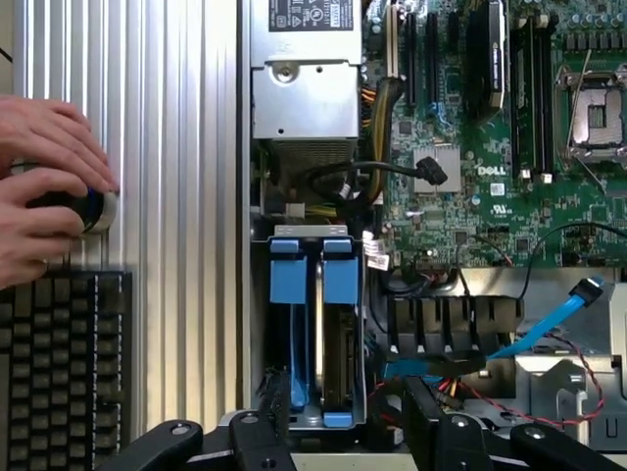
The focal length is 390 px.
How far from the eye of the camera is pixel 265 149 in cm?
25.2

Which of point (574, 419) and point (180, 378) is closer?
point (574, 419)

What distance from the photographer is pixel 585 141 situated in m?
0.366

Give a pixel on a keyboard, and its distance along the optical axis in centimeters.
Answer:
(59, 373), 36.1 centimeters

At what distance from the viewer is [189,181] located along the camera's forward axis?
1.313 feet

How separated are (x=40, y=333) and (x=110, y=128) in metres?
0.216

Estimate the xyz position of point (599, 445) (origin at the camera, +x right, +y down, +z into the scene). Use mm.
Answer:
(211, 151, 281)

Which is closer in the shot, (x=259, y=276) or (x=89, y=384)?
(x=259, y=276)

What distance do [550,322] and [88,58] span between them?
0.491 meters

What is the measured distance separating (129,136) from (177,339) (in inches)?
8.55

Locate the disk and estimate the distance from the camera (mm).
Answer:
(338, 343), 238 mm

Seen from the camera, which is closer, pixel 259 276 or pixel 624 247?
pixel 259 276

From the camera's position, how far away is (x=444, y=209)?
37.1 cm

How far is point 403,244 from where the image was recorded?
1.219 ft

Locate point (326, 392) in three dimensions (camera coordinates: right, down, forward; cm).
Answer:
(0.9, 9.3, 23.7)

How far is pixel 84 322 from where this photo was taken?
36.1 cm

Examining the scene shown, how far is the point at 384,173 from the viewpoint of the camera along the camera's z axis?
0.976ft

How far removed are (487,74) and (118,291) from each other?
0.386 m

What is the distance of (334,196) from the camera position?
0.365m
